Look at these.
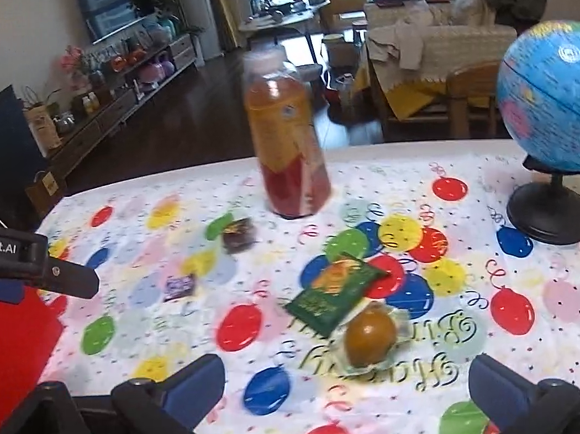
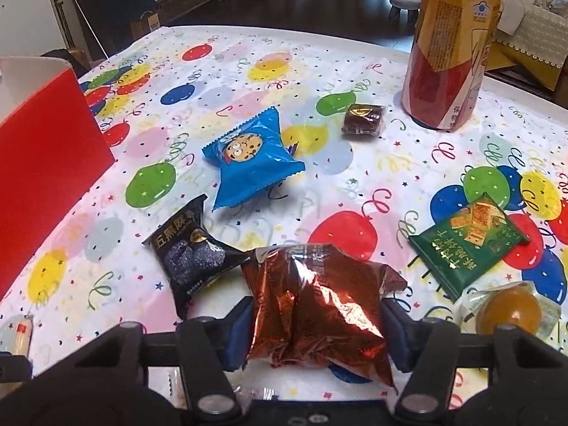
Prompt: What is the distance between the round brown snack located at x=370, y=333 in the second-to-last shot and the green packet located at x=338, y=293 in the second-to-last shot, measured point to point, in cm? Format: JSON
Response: {"value_cm": 6.3}

